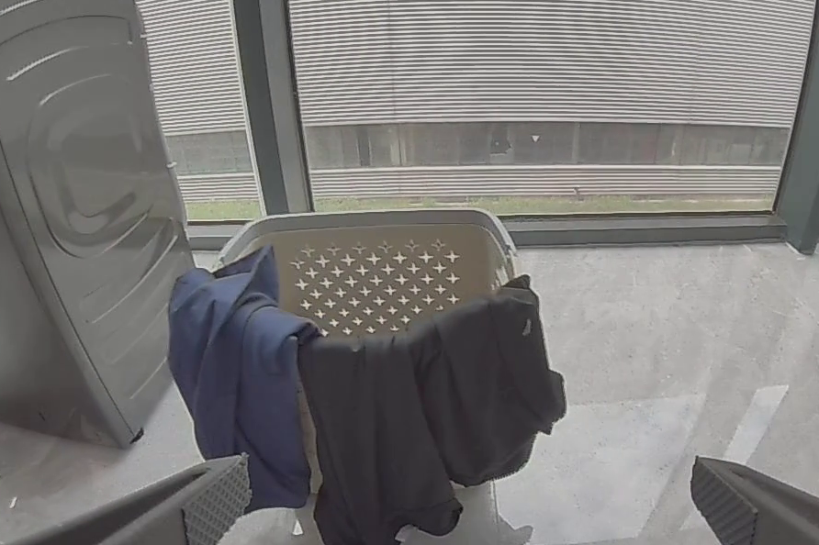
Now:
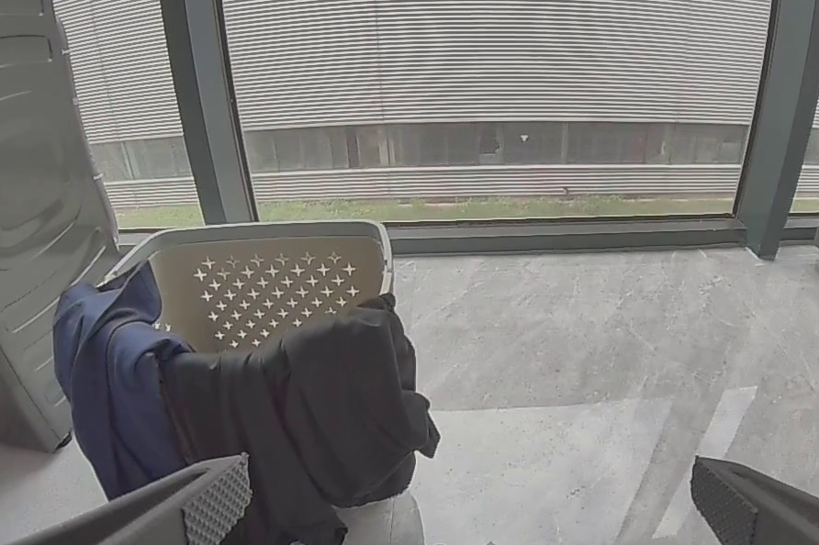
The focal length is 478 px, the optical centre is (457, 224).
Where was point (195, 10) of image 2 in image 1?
[265, 0]
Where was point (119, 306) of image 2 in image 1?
[251, 291]
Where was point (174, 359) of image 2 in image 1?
[311, 343]
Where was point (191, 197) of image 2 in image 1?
[234, 192]
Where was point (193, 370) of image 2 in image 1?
[334, 353]
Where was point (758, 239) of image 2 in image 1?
[799, 234]
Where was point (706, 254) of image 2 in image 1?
[750, 249]
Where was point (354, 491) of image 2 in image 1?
[481, 470]
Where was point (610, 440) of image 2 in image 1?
[688, 419]
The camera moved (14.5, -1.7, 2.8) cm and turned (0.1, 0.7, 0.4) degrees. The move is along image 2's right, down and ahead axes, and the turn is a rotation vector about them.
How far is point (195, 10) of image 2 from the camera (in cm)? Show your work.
In image 1: (265, 0)
Lens distortion: too large to triangulate
Depth by eye ≈ 95.0 cm
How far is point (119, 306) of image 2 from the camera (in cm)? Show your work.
In image 1: (251, 291)
Lens distortion: too large to triangulate
Depth by eye ≈ 45.8 cm
